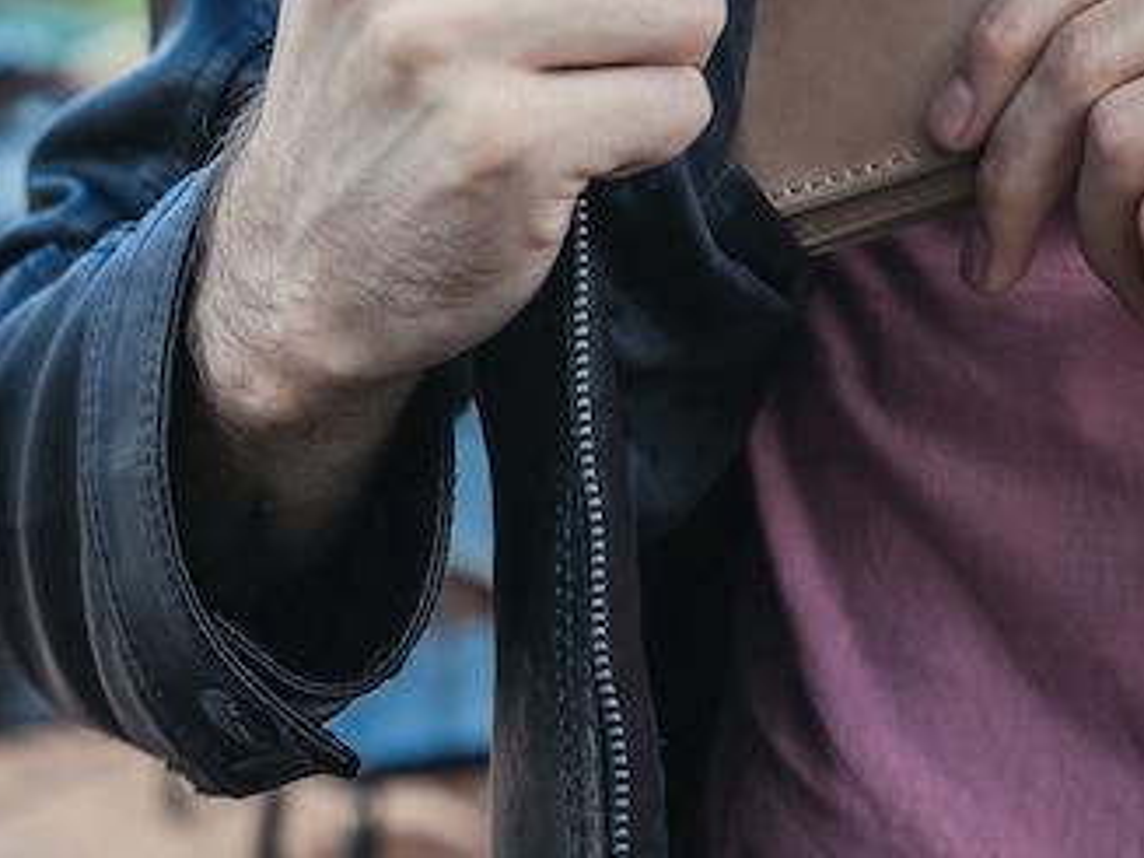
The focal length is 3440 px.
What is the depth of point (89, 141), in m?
0.73
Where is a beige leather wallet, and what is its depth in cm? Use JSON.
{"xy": [893, 1], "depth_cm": 67.8}
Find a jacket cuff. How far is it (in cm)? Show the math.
Position in the image: (155, 586)
Endpoints: (127, 243), (316, 768)
Apparent size = √((316 - 127)² + (768 - 243)²) = 558 px
Real size ≈ 10.5 cm
Depth = focal length · real size / apparent size = 3440 · 10.5 / 558 = 64.7 cm
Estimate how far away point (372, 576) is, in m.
0.67
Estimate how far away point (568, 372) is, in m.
0.63
